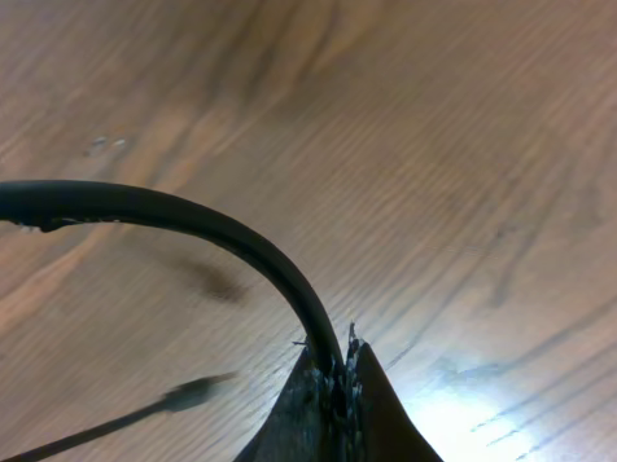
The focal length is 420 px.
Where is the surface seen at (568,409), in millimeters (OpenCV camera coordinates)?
(160, 110, 249)

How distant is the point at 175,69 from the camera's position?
25.7 cm

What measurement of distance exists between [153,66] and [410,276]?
20.1cm

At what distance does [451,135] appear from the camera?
24.9 cm

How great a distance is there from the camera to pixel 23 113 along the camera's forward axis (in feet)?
0.86

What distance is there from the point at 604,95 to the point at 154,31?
27.5 centimetres

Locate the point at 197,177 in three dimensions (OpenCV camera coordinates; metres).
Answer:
(-0.067, -0.032, 0.258)

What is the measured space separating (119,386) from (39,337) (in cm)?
5.9

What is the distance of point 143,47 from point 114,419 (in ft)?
0.76

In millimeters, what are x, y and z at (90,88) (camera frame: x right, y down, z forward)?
(-133, -87, 261)

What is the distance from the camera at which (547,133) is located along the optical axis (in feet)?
0.81

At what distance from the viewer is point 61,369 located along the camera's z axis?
0.27 m

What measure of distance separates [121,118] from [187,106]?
0.135 feet

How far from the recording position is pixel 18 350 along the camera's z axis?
0.27 meters

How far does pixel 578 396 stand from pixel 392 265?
0.461 ft

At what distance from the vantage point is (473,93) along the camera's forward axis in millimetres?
247

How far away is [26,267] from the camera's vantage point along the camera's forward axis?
26.6cm

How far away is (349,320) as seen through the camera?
0.839 feet
